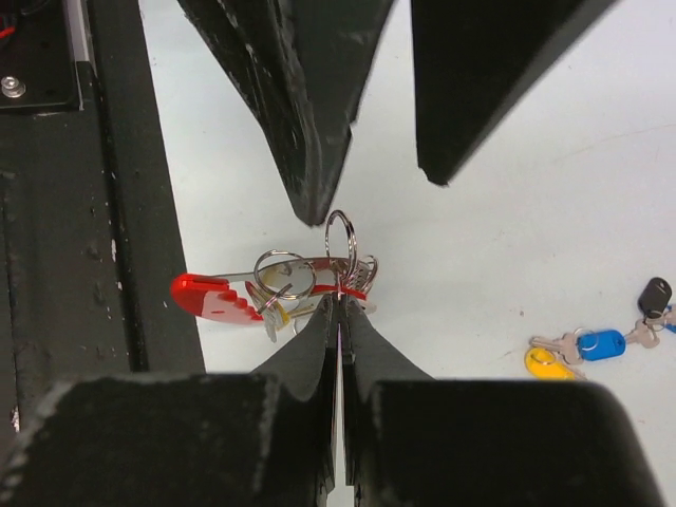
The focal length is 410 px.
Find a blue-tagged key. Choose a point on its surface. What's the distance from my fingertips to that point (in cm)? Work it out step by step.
Where the fingertips would meet: at (339, 303), depth ≈ 14.9 cm
Blue-tagged key: at (606, 343), depth ≈ 34.3 cm
Forward = object depth - fingertip depth = 34.3 - 14.9 = 19.4 cm
Right of the fingertips ≈ 22.3 cm
Down from the fingertips ≈ 5.7 cm
Straight-line distance = sqrt(forward^2 + right^2 + down^2) = sqrt(19.4^2 + 22.3^2 + 5.7^2) = 30.1 cm
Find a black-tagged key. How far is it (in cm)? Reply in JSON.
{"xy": [656, 296], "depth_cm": 37.3}
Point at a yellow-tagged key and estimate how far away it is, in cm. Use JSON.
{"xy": [543, 363], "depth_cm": 31.8}
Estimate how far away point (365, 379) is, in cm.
7.5
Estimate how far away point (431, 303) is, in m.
0.320
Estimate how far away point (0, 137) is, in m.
0.273
